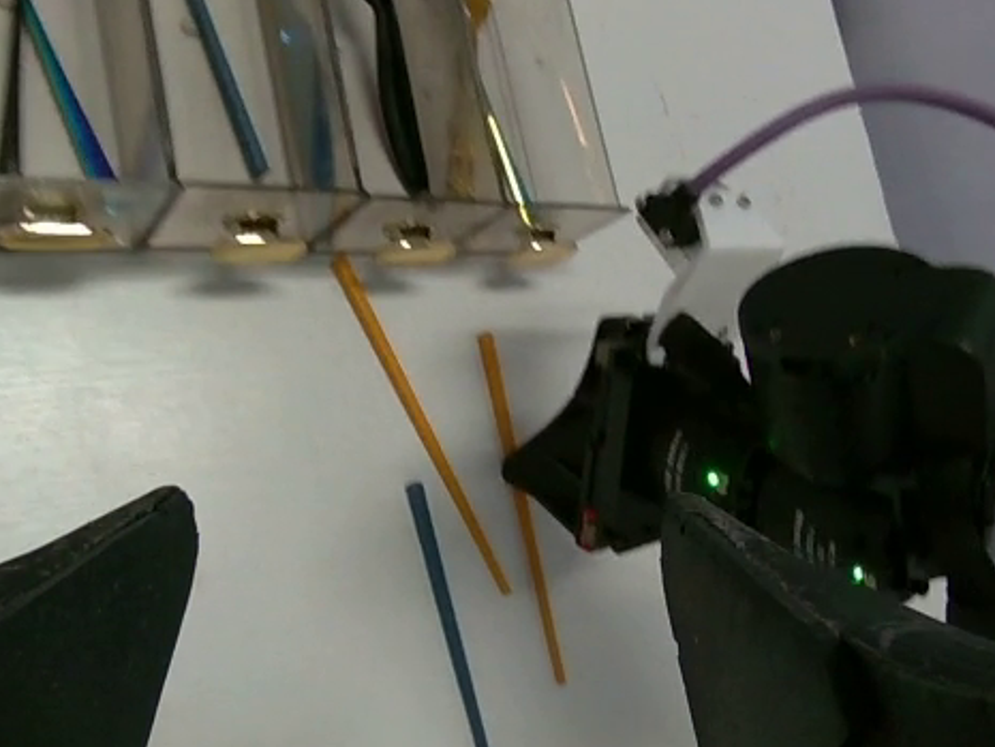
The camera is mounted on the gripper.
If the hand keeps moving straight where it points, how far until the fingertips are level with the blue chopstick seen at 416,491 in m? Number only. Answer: 0.148
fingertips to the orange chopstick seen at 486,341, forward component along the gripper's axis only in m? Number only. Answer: 0.236
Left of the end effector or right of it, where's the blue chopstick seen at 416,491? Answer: left
